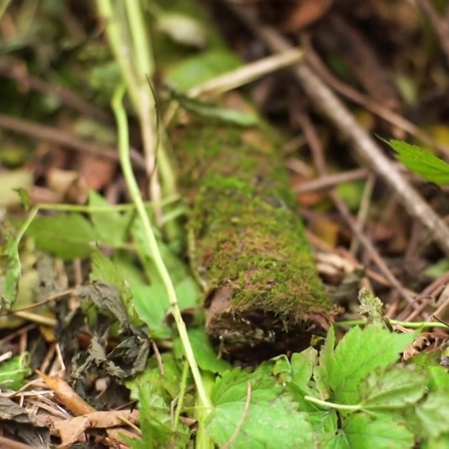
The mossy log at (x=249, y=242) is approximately 2.2 inches in width.
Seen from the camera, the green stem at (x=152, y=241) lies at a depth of 15.6 inches.
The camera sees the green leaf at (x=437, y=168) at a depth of 14.5 inches.
